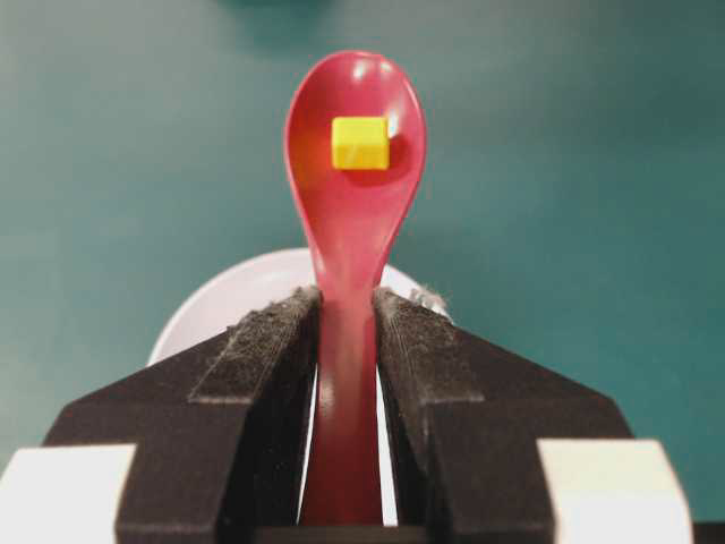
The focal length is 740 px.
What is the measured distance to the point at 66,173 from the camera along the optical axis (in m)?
0.470

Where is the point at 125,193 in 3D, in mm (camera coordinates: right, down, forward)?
(-147, -56, 464)

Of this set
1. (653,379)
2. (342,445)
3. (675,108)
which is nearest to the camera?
(342,445)

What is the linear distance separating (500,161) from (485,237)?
0.059 metres

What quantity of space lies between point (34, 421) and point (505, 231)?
291mm

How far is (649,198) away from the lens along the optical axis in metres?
0.467

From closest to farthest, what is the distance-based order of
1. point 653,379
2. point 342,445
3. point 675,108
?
point 342,445 < point 653,379 < point 675,108

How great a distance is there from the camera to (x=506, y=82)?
0.510 meters

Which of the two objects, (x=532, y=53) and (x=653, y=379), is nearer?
(x=653, y=379)

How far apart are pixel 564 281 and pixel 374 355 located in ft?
1.002

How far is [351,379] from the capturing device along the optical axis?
0.159 meters

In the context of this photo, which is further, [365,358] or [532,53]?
[532,53]

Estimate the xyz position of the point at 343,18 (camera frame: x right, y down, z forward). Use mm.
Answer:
(-10, -192, 535)

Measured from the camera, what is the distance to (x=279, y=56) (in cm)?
51.8

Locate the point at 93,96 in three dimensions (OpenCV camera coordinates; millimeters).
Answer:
(-179, -126, 499)

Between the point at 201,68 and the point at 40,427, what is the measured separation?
10.42 inches

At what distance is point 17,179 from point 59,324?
112mm

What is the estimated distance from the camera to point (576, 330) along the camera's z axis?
0.427 m

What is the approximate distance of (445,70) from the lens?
1.682 ft

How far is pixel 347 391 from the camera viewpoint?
15.8 cm

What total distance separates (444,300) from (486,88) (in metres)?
0.166

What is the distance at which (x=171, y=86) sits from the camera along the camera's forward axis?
505mm

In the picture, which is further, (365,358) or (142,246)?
(142,246)
